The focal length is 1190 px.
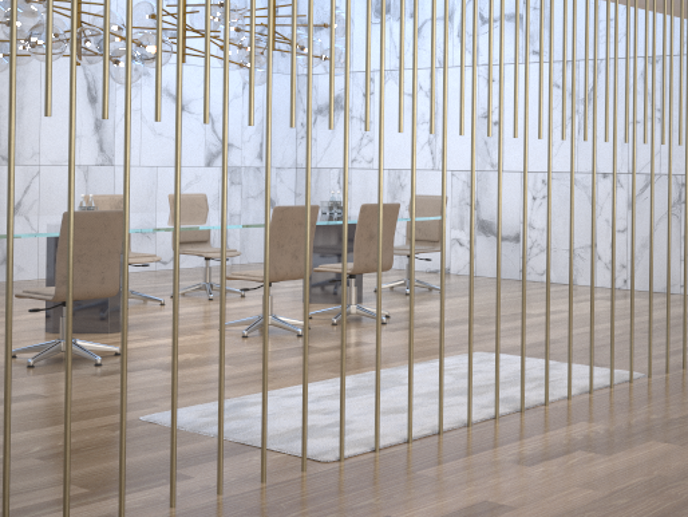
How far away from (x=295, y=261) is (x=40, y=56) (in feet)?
7.94

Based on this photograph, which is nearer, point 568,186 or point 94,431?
point 94,431

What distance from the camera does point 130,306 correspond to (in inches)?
429

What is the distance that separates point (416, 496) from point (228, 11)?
6.78 ft

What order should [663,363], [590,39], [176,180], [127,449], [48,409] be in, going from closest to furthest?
[176,180] → [127,449] → [48,409] → [663,363] → [590,39]

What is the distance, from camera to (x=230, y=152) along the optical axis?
15.1 metres

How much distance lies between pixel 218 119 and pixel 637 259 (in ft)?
18.1

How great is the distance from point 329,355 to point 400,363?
559 millimetres

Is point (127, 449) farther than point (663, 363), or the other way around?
point (663, 363)

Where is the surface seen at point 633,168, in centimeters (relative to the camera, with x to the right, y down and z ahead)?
(178, -55, 720)

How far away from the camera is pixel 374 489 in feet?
16.1

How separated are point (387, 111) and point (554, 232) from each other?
112 inches

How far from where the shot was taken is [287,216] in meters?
8.99

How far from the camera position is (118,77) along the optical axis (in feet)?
28.4

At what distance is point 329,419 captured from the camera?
610 centimetres

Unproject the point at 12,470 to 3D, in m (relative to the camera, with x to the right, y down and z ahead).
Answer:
(-1.40, 0.89, 5.16)

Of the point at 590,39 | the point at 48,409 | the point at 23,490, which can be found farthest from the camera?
the point at 590,39

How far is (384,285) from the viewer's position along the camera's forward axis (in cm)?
1233

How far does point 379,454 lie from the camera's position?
5.48m

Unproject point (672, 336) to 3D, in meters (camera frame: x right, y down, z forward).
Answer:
(2.57, 0.61, 9.29)

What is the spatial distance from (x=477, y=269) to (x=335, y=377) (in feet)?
22.6

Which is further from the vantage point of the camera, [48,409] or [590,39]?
[590,39]

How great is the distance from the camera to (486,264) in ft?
45.9
